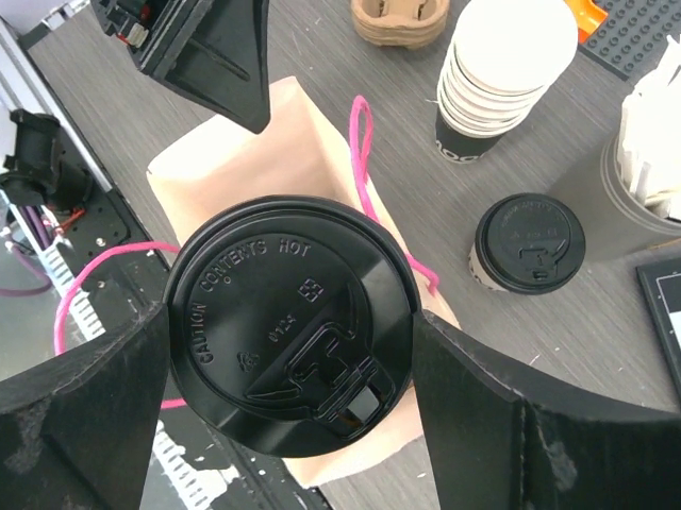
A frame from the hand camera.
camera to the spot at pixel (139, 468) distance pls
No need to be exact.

111 mm.

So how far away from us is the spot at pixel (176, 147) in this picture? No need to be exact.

280 mm.

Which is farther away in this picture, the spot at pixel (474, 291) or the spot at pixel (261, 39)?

The spot at pixel (474, 291).

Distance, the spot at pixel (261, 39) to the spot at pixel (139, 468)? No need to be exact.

195 mm.

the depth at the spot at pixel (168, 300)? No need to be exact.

143 mm.

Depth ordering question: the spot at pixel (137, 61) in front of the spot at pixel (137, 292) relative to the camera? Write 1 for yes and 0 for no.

1

